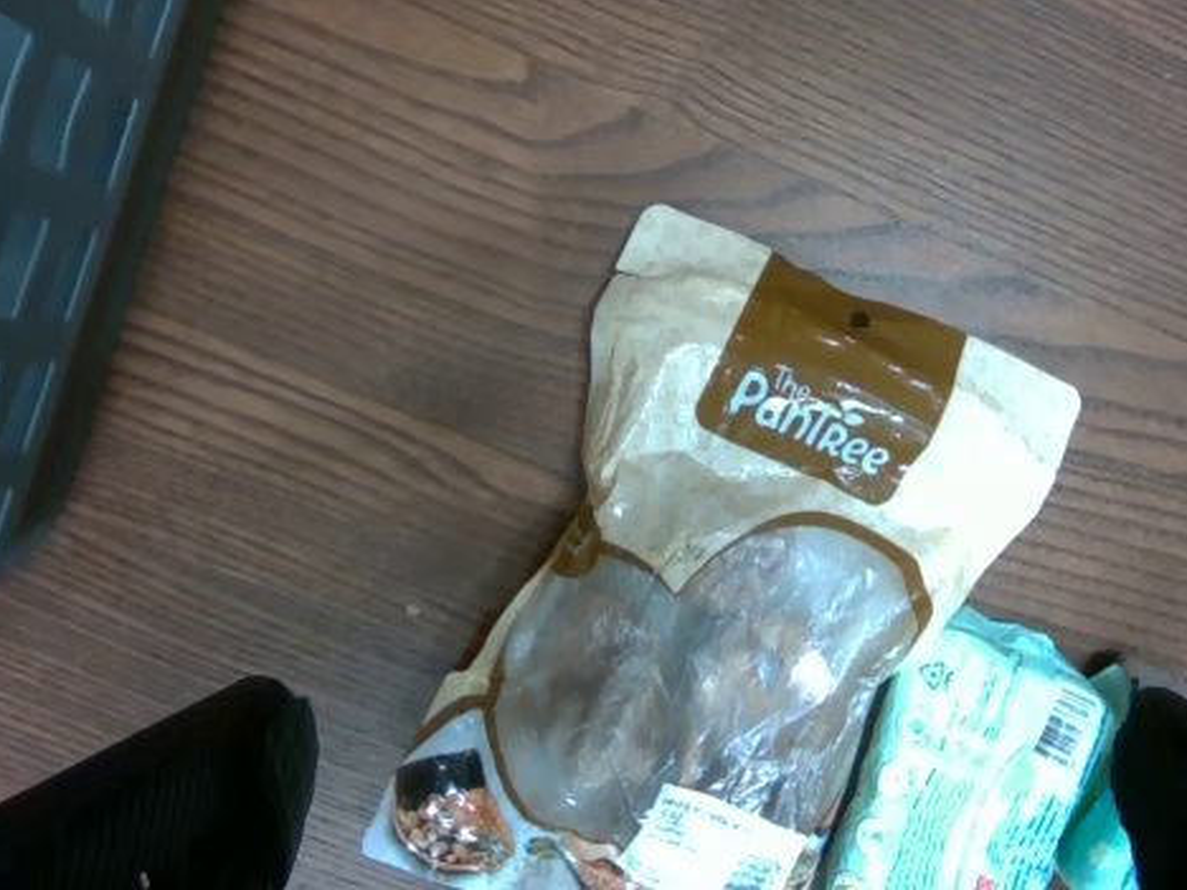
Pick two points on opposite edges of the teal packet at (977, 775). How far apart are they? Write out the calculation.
Physical span ≈ 7.0 cm
Edges: (873, 738), (1072, 809)
Apparent span = sqrt((1072 - 873)^2 + (809 - 738)^2) = 211 px
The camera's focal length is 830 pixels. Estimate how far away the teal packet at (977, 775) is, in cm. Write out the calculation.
Depth = focal length * physical span / apparent span = 830 * 7.0 / 211 = 27.5 cm
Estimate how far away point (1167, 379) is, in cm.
29.0
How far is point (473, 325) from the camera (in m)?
0.271
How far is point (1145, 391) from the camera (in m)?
0.290
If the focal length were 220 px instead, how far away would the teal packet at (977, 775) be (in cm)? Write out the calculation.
Depth = focal length * physical span / apparent span = 220 * 7.0 / 211 = 7.3 cm
